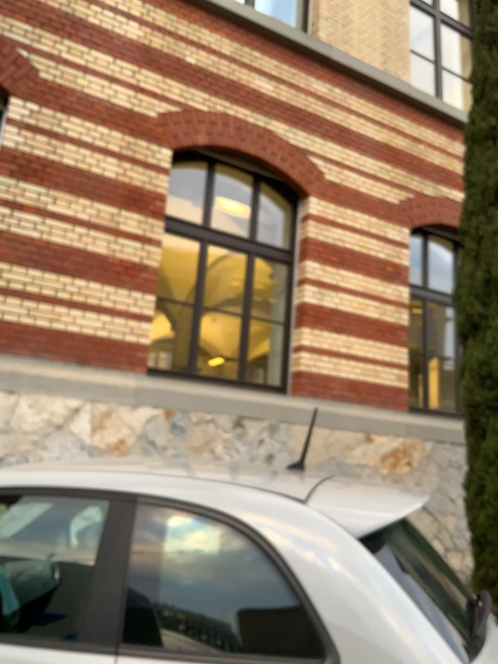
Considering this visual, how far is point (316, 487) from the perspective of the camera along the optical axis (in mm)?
1612

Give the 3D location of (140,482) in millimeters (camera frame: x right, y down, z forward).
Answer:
(-310, 452, 1613)

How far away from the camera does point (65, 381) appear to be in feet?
15.5

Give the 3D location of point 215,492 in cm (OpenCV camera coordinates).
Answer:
(-9, 47, 157)

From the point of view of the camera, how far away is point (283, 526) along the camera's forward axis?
1.46m

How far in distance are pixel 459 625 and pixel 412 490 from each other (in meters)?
0.36

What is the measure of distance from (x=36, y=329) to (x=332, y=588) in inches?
157

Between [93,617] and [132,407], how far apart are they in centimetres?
359

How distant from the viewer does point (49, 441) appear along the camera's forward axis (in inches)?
179

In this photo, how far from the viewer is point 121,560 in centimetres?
149

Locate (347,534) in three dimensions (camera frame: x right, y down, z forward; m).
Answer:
(0.26, 0.54, 1.45)

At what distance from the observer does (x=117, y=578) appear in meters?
1.46

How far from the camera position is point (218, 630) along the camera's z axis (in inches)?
85.4

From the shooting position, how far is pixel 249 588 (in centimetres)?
213

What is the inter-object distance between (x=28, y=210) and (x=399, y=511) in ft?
14.6

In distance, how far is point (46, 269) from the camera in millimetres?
4926

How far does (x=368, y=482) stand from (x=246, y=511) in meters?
0.40
